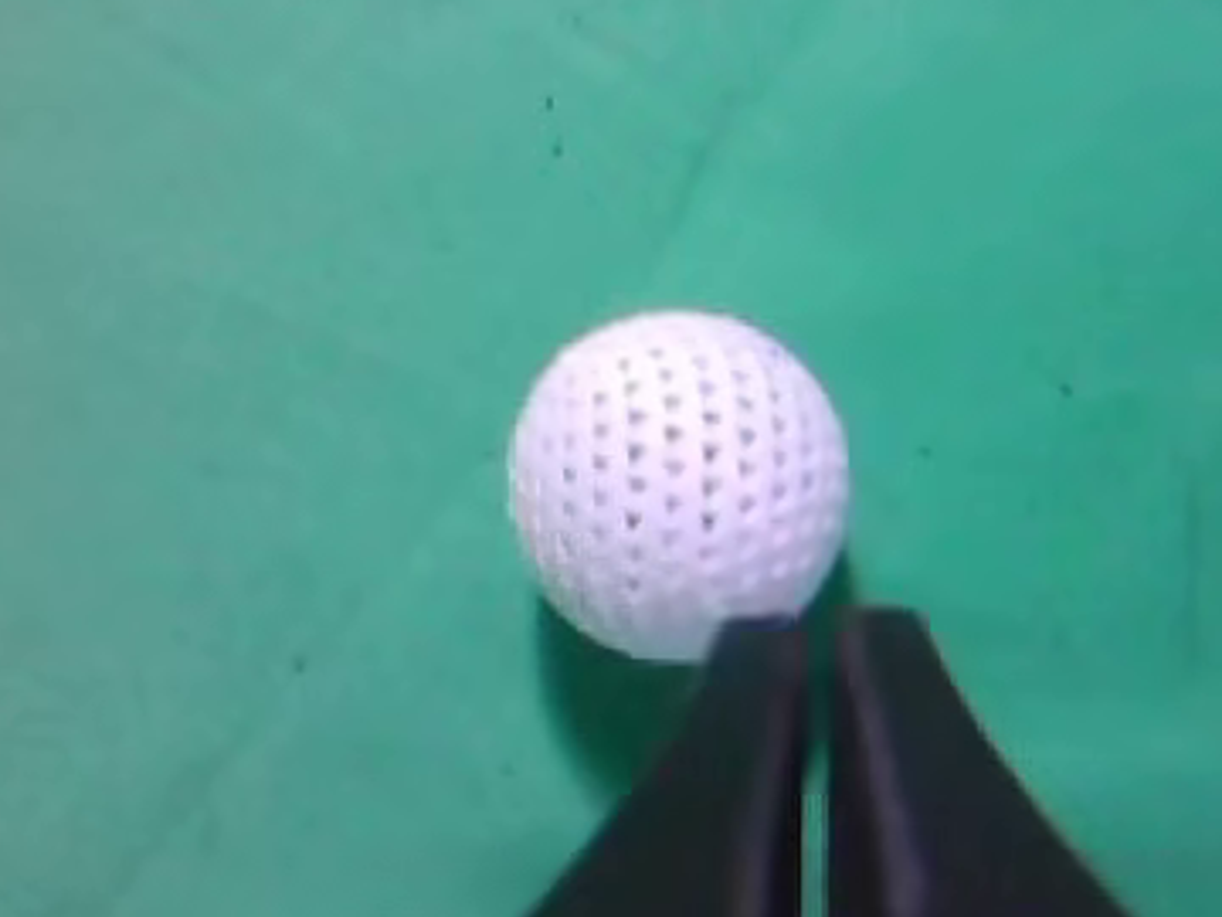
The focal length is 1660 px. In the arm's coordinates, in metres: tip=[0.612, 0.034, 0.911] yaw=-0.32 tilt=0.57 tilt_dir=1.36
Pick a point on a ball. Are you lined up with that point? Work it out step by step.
Ball: at (677, 453)
Going straight down, the gripper lands at: (864, 702)
Offset right in the image ~ -0.018 m
Offset up in the image ~ 0.027 m
Image right, in the arm's axes = (cos(yaw), sin(yaw)) = (cos(-0.32), sin(-0.32)) = (0.949, -0.315)
Image up, in the arm's axes = (-sin(yaw), cos(yaw)) = (0.315, 0.949)
Move = offset right * image right + offset up * image up = -0.018 * (0.949, -0.315) + 0.027 * (0.315, 0.949) = (-0.009, 0.031) m
Goal = tip + move = (0.612, 0.034) + (-0.009, 0.031) = (0.603, 0.065) m
Distance to move = sqrt((-0.009)**2 + 0.031**2) = 0.032 m
Lined up (within 0.02 m)? 0.032 >= 0.02, so no
